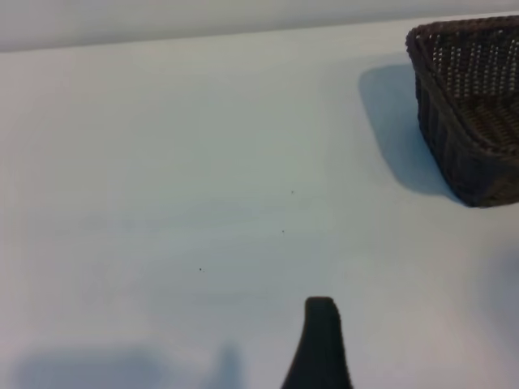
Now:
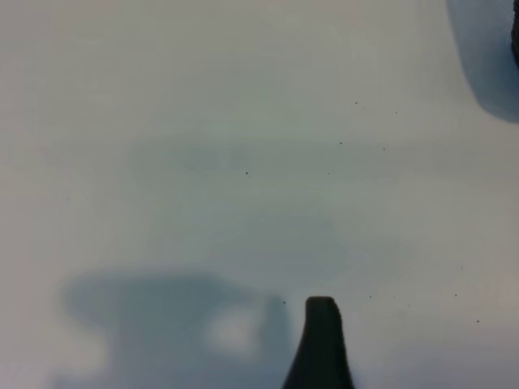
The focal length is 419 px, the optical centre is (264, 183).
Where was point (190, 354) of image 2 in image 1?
out of view
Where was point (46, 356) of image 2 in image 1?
out of view
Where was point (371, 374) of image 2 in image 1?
out of view
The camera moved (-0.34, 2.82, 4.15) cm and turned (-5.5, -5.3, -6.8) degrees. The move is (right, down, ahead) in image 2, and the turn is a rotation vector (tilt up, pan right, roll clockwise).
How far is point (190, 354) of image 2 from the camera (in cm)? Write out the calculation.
In image 1: out of view, so can't triangulate
Estimated depth: about 19.2 cm
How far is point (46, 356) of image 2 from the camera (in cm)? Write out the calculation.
In image 1: out of view, so can't triangulate
Estimated depth: about 19.0 cm
